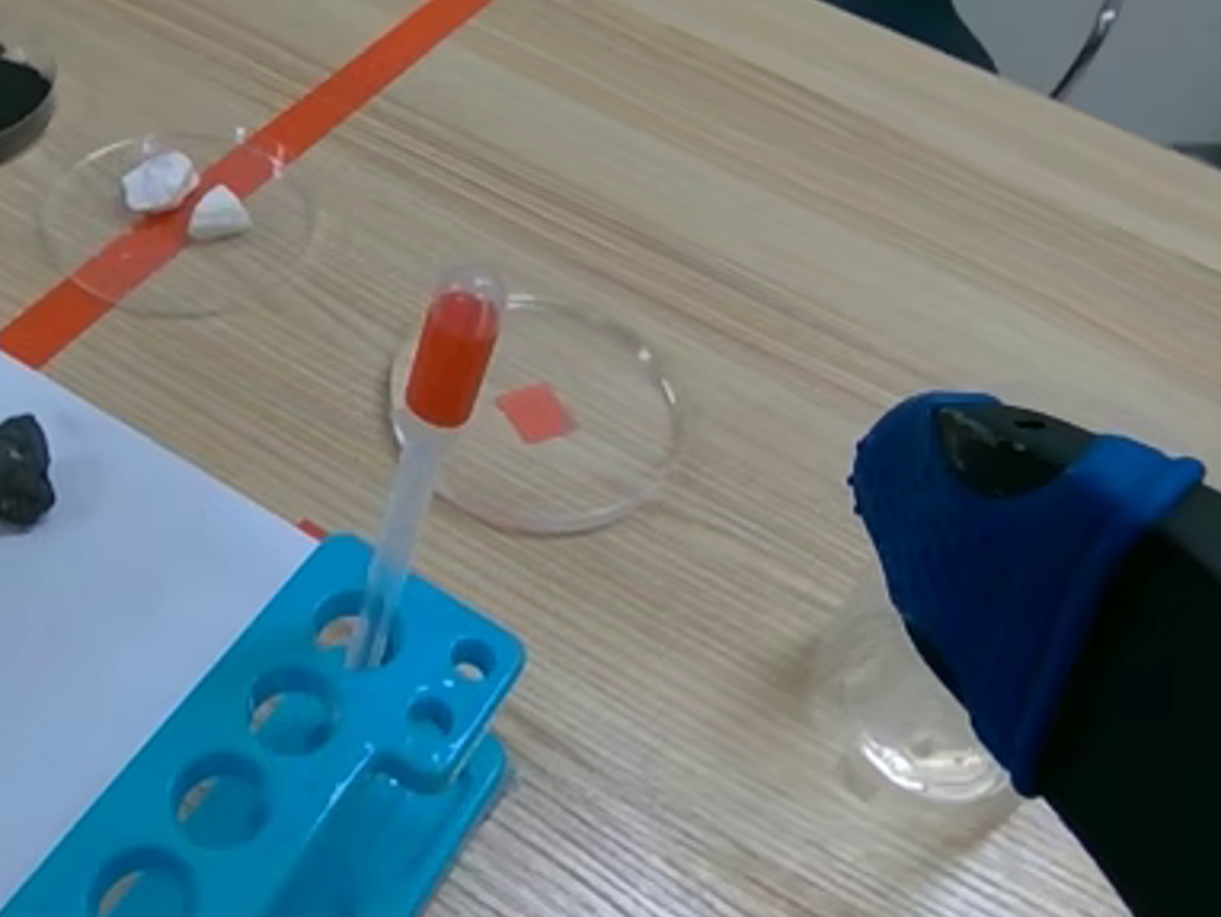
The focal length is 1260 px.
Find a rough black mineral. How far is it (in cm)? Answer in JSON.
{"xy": [4, 480], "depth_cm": 32.7}
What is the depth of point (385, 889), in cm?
27.5
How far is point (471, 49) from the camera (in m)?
0.506
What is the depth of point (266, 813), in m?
0.226
